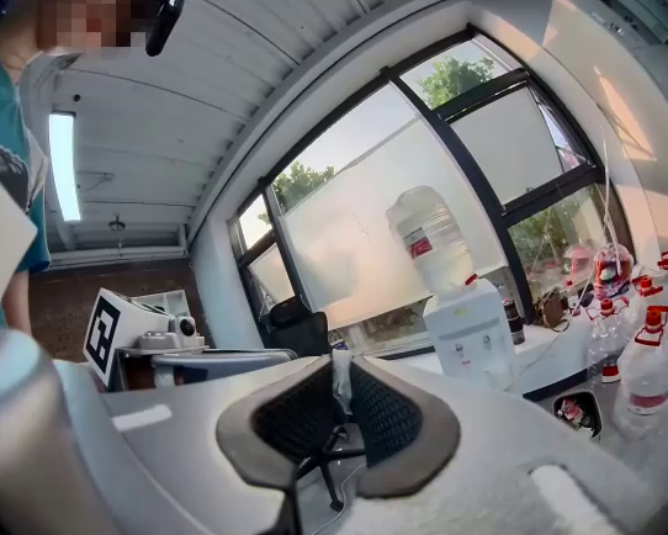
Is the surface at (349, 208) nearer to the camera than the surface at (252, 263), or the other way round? the surface at (349, 208)
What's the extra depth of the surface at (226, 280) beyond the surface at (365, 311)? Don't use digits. sixty-eight centimetres
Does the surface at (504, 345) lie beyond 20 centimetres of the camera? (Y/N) Y
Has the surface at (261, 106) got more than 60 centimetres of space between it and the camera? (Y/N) Y
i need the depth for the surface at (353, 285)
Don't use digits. one hundred fifty-seven centimetres
